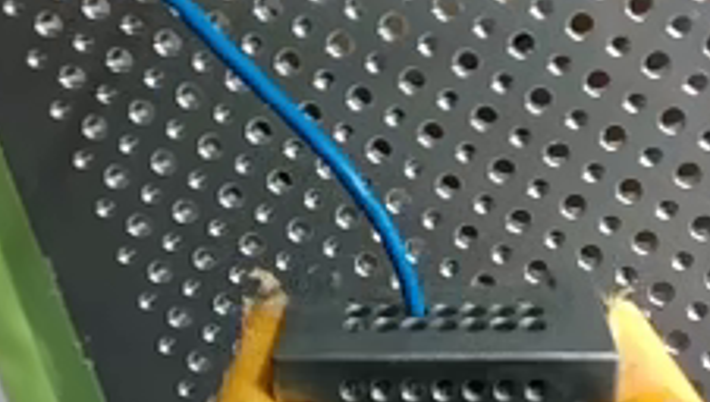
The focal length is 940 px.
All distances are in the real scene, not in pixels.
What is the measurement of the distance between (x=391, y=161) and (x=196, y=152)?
7.3 centimetres

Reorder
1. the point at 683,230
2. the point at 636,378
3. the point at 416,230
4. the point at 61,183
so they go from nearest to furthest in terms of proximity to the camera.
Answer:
the point at 636,378 → the point at 683,230 → the point at 416,230 → the point at 61,183

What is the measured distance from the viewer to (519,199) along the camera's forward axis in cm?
33.3

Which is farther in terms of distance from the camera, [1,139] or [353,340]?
[1,139]

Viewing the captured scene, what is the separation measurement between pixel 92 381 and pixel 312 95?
156 mm

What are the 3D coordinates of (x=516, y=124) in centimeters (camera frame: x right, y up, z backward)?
(5.6, 2.7, -32.5)

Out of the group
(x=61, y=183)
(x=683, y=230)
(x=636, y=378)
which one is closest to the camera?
(x=636, y=378)

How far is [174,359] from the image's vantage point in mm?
386

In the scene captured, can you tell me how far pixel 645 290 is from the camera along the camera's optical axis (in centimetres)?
33.2

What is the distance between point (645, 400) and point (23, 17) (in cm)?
30.3

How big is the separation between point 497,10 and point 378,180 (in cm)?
7.4

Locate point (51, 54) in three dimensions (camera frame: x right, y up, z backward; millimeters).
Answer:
(-110, 53, -357)

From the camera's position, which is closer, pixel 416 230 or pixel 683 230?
pixel 683 230

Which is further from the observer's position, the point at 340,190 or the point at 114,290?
the point at 114,290

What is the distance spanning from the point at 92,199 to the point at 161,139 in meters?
0.04

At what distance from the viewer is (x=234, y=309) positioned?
373 mm

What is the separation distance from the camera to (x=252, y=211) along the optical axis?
358 mm

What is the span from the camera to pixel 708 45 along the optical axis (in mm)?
307

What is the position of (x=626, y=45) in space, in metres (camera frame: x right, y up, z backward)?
(0.091, 0.052, -0.311)

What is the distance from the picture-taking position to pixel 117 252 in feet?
1.24

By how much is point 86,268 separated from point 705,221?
236mm

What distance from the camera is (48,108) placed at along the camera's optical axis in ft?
1.19

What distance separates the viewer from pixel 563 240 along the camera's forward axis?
334mm
